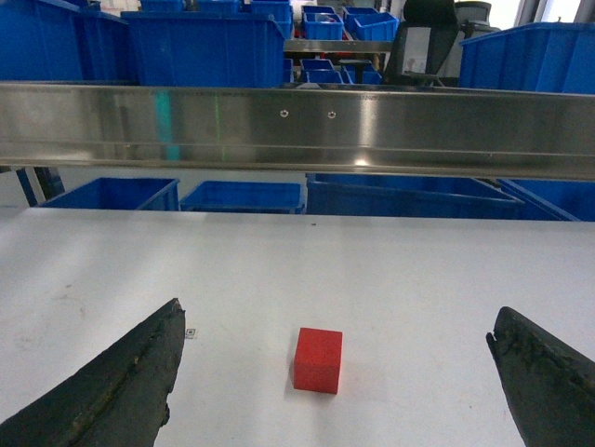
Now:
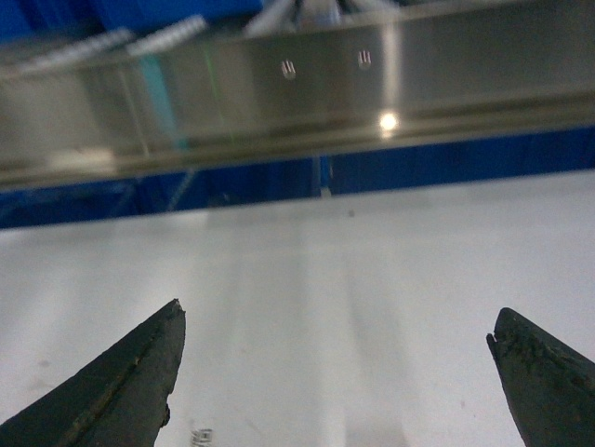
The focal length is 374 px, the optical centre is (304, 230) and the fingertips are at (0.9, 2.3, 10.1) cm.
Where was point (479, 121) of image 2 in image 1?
[435, 168]
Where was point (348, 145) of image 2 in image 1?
[323, 171]
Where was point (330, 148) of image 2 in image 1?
[308, 171]
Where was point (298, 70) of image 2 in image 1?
[291, 116]
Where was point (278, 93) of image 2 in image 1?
[269, 128]
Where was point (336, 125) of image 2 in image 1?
[317, 156]
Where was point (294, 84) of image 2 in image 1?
[286, 124]
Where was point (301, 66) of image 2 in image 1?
[293, 114]
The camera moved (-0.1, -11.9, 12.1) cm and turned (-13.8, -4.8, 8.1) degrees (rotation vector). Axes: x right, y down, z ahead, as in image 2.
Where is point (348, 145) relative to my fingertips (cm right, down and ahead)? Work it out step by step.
Match in image 1: (323, 171)
Lens distortion: small
Corrected for the turn = (323, 171) rotated by (13.8, 4.8, -8.1) degrees = (341, 68)
Shift in y = 68 − 145 = -77 px
Pixels from centre = 68 − 230 = -162 px
Depth = (focal length × move down − pixels from centre × move ahead) / shift = (374 × (-11.9) − (-162) × 12.1) / (-77) = (-4450.6 − (-1960.2)) / (-77) = -2490.4 / (-77) = 32.3 cm
Right of the camera = (x − centre x) × depth / focal length = (348 − 304) × 32.3 / 374 = 3.8 cm
Down from the camera = (y − centre y) × depth / focal length = (145 − 230) × 32.3 / 374 = -7.3 cm
From the fingertips = (right, down, depth) − fingertips = (3.8, -7.3, 32.3) − (0.9, 2.3, 10.1) = (2.9, -9.6, 22.2) cm
Between the fingers? no
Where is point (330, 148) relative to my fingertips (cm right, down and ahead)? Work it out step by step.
Match in image 1: (308, 171)
Lens distortion: small
Corrected for the turn = (308, 171) rotated by (13.8, 4.8, -8.1) degrees = (325, 71)
Shift in y = 71 − 148 = -77 px
Pixels from centre = 71 − 230 = -159 px
Depth = (focal length × move down − pixels from centre × move ahead) / shift = (374 × (-11.9) − (-159) × 12.1) / (-77) = (-4450.6 − (-1923.9)) / (-77) = -2526.7 / (-77) = 32.8 cm
Right of the camera = (x − centre x) × depth / focal length = (330 − 304) × 32.8 / 374 = 2.3 cm
Down from the camera = (y − centre y) × depth / focal length = (148 − 230) × 32.8 / 374 = -7.2 cm
From the fingertips = (right, down, depth) − fingertips = (2.3, -7.2, 32.8) − (0.9, 2.3, 10.1) = (1.4, -9.5, 22.7) cm
Between the fingers? no
